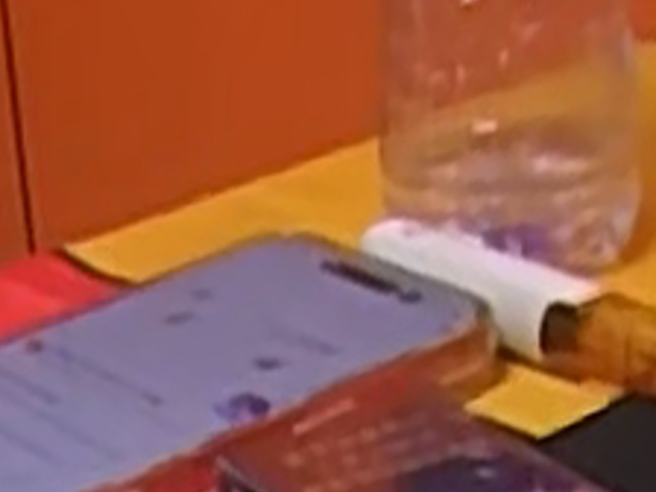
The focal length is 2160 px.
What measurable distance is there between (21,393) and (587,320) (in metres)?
0.12

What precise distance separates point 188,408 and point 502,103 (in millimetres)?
153

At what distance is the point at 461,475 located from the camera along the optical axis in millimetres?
394

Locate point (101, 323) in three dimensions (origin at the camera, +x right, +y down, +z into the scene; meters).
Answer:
(-0.052, 0.018, 0.496)

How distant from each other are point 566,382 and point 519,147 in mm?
94

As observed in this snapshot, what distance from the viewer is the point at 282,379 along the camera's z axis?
1.508 ft

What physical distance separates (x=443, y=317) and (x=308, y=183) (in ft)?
0.45

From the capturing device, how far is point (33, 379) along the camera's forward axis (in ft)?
1.55

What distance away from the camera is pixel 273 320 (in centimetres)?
49.1

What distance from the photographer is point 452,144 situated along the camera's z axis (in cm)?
56.4

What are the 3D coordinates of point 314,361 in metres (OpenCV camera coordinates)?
(-0.003, 0.025, 0.465)

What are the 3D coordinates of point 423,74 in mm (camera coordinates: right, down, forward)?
(23, -43, 546)

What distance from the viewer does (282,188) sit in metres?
0.60

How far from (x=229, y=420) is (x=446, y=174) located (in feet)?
0.43

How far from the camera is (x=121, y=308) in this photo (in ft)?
1.64

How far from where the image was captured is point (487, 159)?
1.847 feet

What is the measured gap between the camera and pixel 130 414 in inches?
17.75

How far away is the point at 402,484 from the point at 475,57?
0.18 meters
